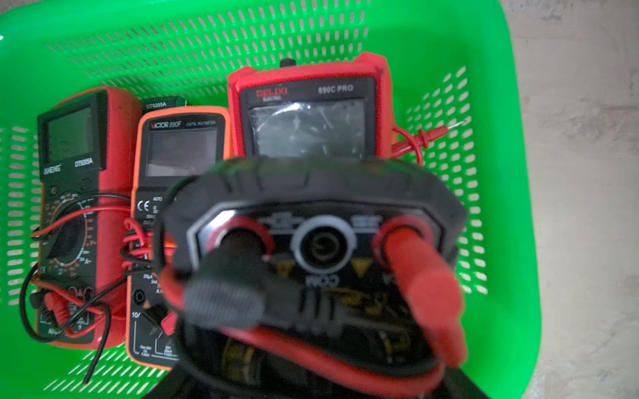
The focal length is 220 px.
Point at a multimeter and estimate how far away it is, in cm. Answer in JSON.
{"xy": [305, 110], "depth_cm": 10.4}
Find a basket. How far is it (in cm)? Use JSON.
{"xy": [154, 47], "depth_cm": 17.5}
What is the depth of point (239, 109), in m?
0.113
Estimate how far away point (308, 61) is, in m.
0.193
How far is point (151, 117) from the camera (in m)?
0.165
